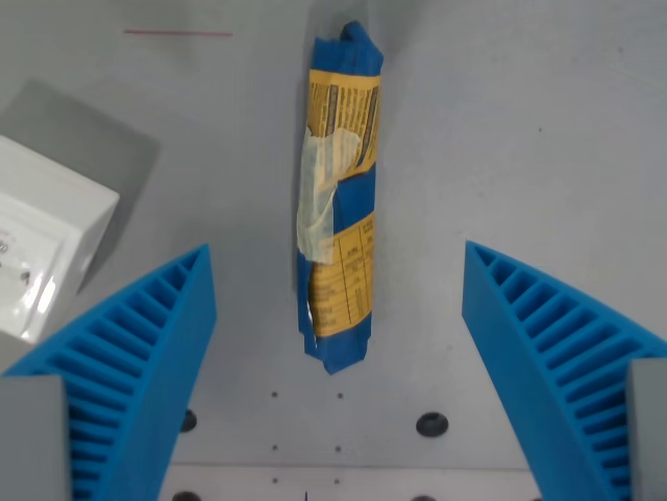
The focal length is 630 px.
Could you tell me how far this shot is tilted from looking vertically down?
24 degrees

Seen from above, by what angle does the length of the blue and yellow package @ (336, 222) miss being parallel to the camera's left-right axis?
89 degrees

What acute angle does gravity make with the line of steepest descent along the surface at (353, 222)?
43 degrees

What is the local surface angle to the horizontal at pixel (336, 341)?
24 degrees

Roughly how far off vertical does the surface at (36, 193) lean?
1 degree

